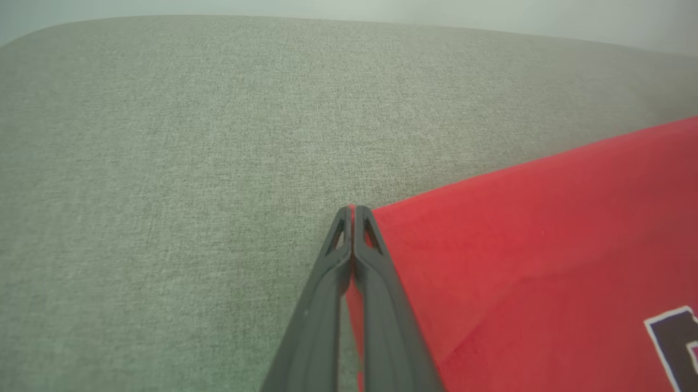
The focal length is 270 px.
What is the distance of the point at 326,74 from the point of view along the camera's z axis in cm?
20.2

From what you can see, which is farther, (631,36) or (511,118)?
(631,36)

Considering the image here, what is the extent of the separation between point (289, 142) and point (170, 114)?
0.264 ft

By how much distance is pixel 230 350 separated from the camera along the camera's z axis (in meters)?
0.106

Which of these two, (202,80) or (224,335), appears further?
(202,80)

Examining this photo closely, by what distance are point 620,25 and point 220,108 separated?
70.8cm

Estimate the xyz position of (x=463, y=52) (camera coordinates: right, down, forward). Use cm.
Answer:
(11.1, -15.3, 25.3)

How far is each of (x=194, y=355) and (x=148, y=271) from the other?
0.044 metres

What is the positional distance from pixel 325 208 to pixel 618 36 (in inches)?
27.71

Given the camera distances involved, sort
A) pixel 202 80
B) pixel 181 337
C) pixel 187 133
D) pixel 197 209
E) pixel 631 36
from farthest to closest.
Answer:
1. pixel 631 36
2. pixel 202 80
3. pixel 187 133
4. pixel 197 209
5. pixel 181 337

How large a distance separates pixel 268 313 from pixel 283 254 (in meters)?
0.027

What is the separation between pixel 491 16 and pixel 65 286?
1.975ft

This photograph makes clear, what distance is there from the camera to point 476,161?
0.172 meters

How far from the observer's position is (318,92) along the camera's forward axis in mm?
189

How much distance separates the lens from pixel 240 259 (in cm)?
12.3

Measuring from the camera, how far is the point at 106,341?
0.335 feet

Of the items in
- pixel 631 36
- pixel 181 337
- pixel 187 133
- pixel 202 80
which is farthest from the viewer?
pixel 631 36

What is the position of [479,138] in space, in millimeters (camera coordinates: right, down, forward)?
(92, -50, 185)

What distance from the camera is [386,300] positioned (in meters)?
0.067

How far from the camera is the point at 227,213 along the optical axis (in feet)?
0.437

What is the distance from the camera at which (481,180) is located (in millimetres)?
161

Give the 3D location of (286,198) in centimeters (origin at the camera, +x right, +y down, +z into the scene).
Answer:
(-3.4, -0.5, 14.1)

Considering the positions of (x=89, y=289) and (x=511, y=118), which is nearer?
(x=89, y=289)
